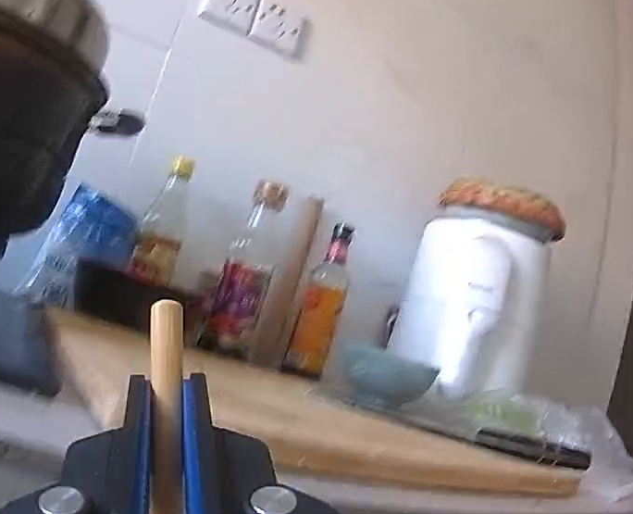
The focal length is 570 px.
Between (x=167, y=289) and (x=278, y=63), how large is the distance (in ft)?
1.560

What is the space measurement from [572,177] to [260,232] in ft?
3.203

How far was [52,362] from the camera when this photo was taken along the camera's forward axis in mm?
301

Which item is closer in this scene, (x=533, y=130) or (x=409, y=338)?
(x=409, y=338)

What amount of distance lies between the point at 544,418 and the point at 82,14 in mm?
714

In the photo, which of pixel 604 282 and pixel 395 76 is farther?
pixel 604 282

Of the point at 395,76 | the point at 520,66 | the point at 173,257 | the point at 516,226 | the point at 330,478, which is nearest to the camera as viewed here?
the point at 330,478

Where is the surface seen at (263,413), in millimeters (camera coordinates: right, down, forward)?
(-30, 96, 339)

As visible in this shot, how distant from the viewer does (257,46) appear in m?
0.867

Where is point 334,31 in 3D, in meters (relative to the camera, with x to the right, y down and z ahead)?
(0.046, -0.390, 0.943)

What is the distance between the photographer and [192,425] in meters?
0.098

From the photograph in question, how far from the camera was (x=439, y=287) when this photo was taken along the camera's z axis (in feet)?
2.701

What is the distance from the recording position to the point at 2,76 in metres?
0.335

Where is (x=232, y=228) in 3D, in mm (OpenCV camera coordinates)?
(-124, -43, 839)

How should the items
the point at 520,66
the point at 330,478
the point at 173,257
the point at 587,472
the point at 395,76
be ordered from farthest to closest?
1. the point at 520,66
2. the point at 395,76
3. the point at 173,257
4. the point at 587,472
5. the point at 330,478

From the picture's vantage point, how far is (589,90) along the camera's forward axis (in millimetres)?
1398

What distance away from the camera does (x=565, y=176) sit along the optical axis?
1313mm

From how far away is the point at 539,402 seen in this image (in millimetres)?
724

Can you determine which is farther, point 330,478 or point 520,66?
point 520,66

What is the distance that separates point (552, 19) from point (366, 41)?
0.679 metres

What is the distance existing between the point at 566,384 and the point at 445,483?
1172 millimetres

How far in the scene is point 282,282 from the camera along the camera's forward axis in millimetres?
871

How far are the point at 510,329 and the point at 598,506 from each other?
366mm
